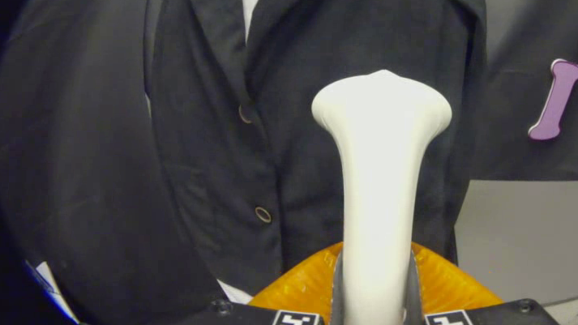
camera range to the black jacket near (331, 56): 219 mm.
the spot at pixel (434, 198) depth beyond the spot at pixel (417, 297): 153 mm.
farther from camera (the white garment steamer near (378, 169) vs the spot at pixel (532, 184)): The spot at pixel (532, 184).
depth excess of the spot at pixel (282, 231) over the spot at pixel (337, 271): 202 mm.
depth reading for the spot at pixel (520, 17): 368 mm.
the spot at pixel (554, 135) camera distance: 475 mm.
